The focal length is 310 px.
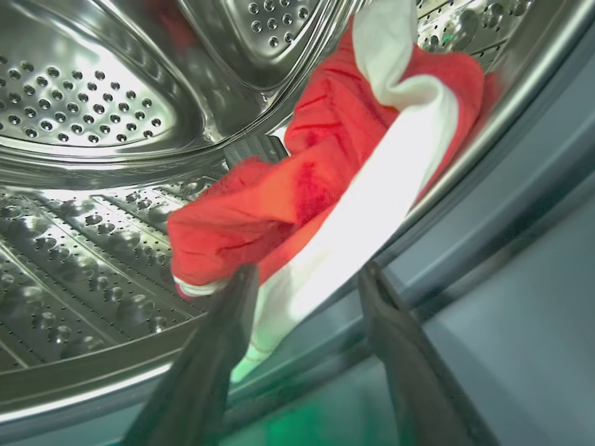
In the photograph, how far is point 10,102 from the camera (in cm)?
27.8

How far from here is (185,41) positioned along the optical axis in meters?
0.287

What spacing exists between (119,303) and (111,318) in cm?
1.2

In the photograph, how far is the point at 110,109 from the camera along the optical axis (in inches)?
12.08

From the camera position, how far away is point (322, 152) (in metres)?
0.109

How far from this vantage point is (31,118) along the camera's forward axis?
292mm

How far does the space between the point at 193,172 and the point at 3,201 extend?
17.1 centimetres

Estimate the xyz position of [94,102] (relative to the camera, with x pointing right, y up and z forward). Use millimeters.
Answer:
(-199, 118, 299)

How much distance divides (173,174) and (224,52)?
13.9 centimetres

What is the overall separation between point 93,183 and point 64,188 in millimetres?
25

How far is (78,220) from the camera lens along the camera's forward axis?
0.291 m

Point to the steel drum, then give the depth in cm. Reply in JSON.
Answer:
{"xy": [45, 112], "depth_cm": 29.2}

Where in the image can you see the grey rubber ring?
(541, 154)

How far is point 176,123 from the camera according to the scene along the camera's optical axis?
330 mm

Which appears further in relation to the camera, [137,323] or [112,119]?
[112,119]

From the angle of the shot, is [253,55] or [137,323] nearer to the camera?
[137,323]

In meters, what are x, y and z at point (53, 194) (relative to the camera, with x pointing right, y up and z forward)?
(-0.240, 0.028, 0.304)

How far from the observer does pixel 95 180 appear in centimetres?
32.2

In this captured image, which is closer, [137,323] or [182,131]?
[137,323]
